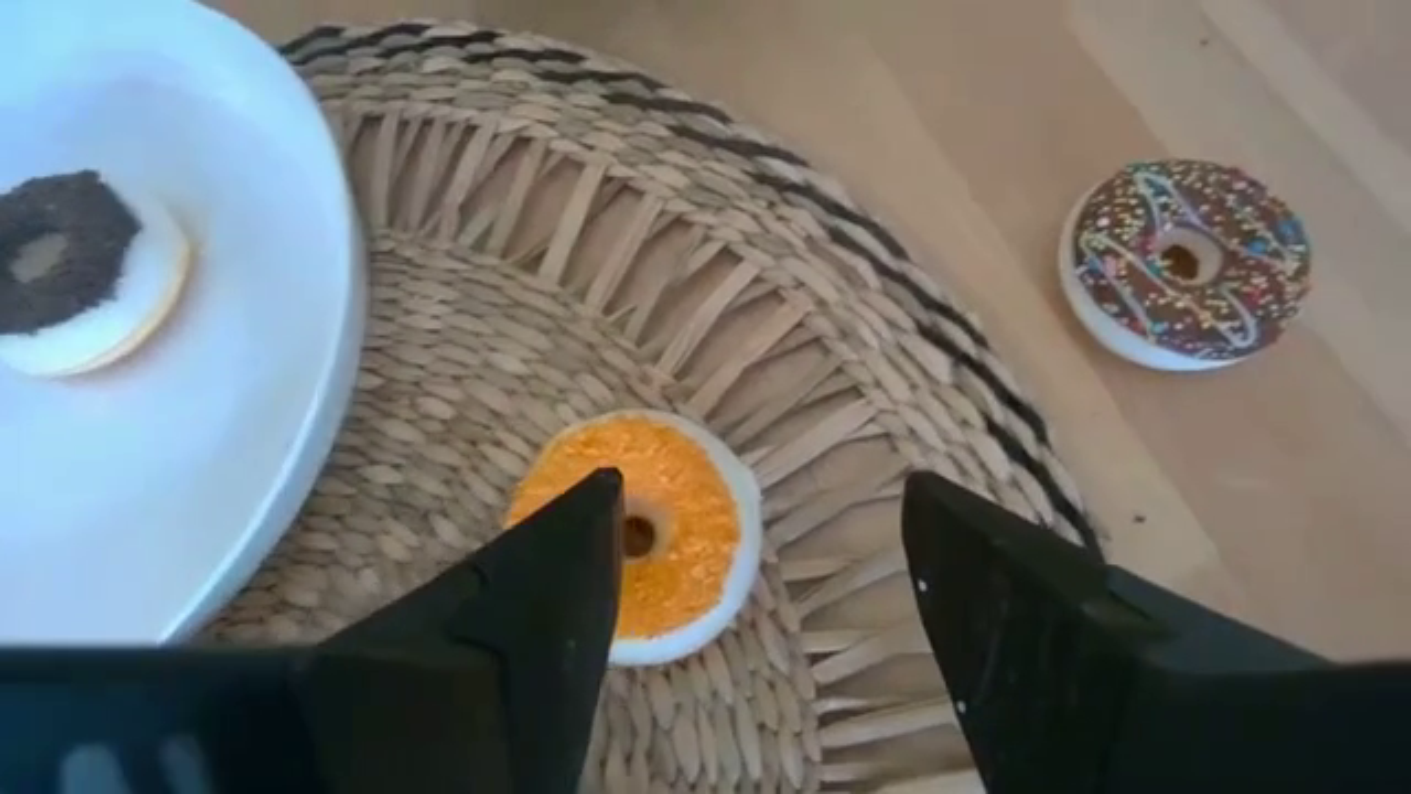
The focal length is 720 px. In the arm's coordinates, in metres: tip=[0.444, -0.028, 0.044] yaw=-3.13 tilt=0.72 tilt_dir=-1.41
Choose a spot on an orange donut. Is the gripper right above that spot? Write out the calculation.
Orange donut: pixel (640, 530)
Spot straight below the gripper: (786, 556)
Gap right in the image ≈ -0.026 m
Gap up in the image ≈ 0.001 m
Image right, in the arm's axes = (cos(yaw), sin(yaw)) = (cos(-3.13), sin(-3.13)) = (-1.000, -0.012)
Image up, in the arm's axes = (-sin(yaw), cos(yaw)) = (0.012, -1.000)
Move = gap right × image right + gap up × image up = -0.026 × (-1.000, -0.012) + 0.001 × (0.012, -1.000) = (0.026, -0.001) m
New position = tip + move = (0.444, -0.028) + (0.026, -0.001) = (0.470, -0.029) m
Distance to move = √(0.026² + (-0.001)²) = 0.026 m
Lined up (within 0.02 m)? 0.026 ≥ 0.02, so no
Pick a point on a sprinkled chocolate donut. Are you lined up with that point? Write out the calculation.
Sprinkled chocolate donut: pixel (1193, 261)
Spot straight below the gripper: (786, 556)
Gap right in the image ≈ 0.091 m
Gap up in the image ≈ 0.059 m
Image right, in the arm's axes = (cos(yaw), sin(yaw)) = (cos(-3.13), sin(-3.13)) = (-1.000, -0.012)
Image up, in the arm's axes = (-sin(yaw), cos(yaw)) = (0.012, -1.000)
Move = gap right × image right + gap up × image up = 0.091 × (-1.000, -0.012) + 0.059 × (0.012, -1.000) = (-0.090, -0.060) m
New position = tip + move = (0.444, -0.028) + (-0.090, -0.060) = (0.354, -0.088) m
Distance to move = √((-0.090)² + (-0.060)²) = 0.108 m
Lined up (within 0.02 m)? 0.108 ≥ 0.02, so no
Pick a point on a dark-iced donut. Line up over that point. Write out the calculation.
Dark-iced donut: pixel (65, 263)
Spot straight below the gripper: (786, 556)
Gap right in the image ≈ -0.160 m
Gap up in the image ≈ 0.063 m
Image right, in the arm's axes = (cos(yaw), sin(yaw)) = (cos(-3.13), sin(-3.13)) = (-1.000, -0.012)
Image up, in the arm's axes = (-sin(yaw), cos(yaw)) = (0.012, -1.000)
Move = gap right × image right + gap up × image up = -0.160 × (-1.000, -0.012) + 0.063 × (0.012, -1.000) = (0.161, -0.061) m
New position = tip + move = (0.444, -0.028) + (0.161, -0.061) = (0.605, -0.089) m
Distance to move = √(0.161² + (-0.061)²) = 0.172 m
Lined up to begin with (within 0.02 m)? 0.172 ≥ 0.02, so no
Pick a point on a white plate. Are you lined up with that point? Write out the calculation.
White plate: pixel (153, 420)
Spot straight below the gripper: (786, 556)
Gap right in the image ≈ -0.149 m
Gap up in the image ≈ 0.032 m
Image right, in the arm's axes = (cos(yaw), sin(yaw)) = (cos(-3.13), sin(-3.13)) = (-1.000, -0.012)
Image up, in the arm's axes = (-sin(yaw), cos(yaw)) = (0.012, -1.000)
Move = gap right × image right + gap up × image up = -0.149 × (-1.000, -0.012) + 0.032 × (0.012, -1.000) = (0.149, -0.030) m
New position = tip + move = (0.444, -0.028) + (0.149, -0.030) = (0.593, -0.058) m
Distance to move = √(0.149² + (-0.030)²) = 0.152 m
Lined up (within 0.02 m)? 0.152 ≥ 0.02, so no
